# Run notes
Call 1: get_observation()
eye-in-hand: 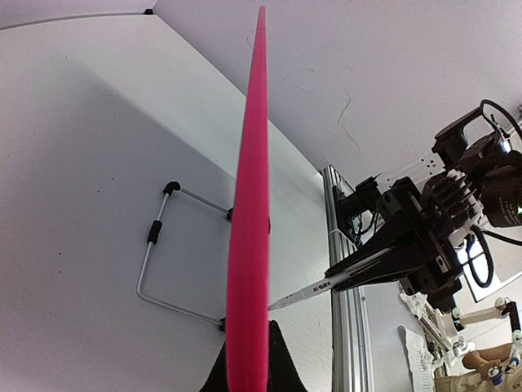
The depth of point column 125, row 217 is 27 centimetres.
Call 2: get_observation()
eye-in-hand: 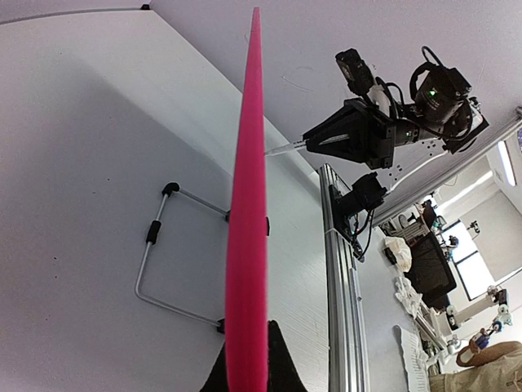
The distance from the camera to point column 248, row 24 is 67 centimetres.
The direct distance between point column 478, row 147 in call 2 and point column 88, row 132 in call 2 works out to 103 centimetres.
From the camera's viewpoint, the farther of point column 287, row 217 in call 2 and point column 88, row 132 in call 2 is point column 287, row 217 in call 2.
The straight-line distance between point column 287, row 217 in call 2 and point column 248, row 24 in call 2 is 53 centimetres.
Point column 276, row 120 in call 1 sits 80 centimetres from the camera.
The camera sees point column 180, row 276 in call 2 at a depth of 28 centimetres.
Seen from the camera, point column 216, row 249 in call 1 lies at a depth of 34 centimetres.
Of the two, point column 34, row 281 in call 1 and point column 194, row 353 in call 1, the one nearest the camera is point column 34, row 281 in call 1.
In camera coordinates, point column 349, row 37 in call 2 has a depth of 65 centimetres.
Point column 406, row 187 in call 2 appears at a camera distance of 86 centimetres.
